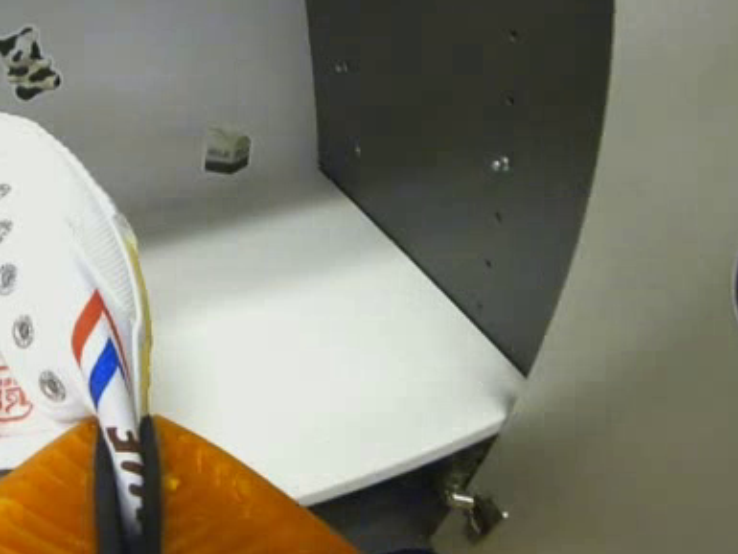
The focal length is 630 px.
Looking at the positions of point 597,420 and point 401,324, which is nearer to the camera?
point 597,420

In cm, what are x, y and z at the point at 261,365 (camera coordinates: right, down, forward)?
(-5.7, 5.7, 34.3)

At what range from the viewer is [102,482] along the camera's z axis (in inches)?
4.31

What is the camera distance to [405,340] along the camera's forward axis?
0.36 metres

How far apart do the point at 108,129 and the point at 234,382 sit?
224mm

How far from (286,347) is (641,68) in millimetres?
250

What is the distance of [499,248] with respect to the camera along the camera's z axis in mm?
322

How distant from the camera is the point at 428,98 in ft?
1.07

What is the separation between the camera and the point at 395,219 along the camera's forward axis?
41.7 centimetres

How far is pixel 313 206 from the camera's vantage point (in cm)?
46.9

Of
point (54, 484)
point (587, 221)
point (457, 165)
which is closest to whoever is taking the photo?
point (54, 484)

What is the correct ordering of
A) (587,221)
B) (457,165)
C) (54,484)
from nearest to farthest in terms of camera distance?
(54,484), (587,221), (457,165)

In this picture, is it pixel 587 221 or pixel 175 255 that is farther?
pixel 175 255

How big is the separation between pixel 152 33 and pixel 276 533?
37.2 centimetres

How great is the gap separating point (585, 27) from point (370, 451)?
0.23 meters

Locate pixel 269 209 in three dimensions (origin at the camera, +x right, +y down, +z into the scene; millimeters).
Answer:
(-77, -58, 464)

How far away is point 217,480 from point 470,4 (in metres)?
0.24

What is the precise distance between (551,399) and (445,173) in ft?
0.49

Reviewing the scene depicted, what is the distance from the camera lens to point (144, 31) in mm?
356

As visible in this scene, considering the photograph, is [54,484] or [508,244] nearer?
[54,484]

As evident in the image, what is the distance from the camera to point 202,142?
17.20 inches

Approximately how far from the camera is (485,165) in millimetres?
305

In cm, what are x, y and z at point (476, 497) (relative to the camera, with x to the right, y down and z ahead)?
(8.5, 16.7, 38.8)
